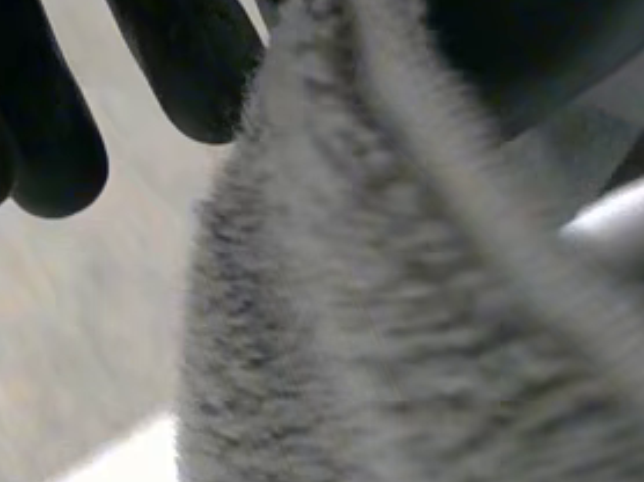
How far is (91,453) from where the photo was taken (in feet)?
1.81

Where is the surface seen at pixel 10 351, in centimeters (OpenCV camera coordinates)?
(-18.6, 6.6, 52.5)

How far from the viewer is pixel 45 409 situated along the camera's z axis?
537 millimetres

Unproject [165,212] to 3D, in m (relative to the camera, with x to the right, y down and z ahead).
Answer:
(-0.097, -0.018, 0.552)

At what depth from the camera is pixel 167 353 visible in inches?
22.16

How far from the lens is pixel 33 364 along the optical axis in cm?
53.2

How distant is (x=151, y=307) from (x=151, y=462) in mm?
98

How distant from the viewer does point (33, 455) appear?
53.8 cm

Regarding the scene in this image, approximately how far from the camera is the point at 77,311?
53.9 cm

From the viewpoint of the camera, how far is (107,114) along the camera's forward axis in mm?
532

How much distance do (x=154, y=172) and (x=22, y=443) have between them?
18.3 centimetres

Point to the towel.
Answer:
(434,448)

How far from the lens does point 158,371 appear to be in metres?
0.56
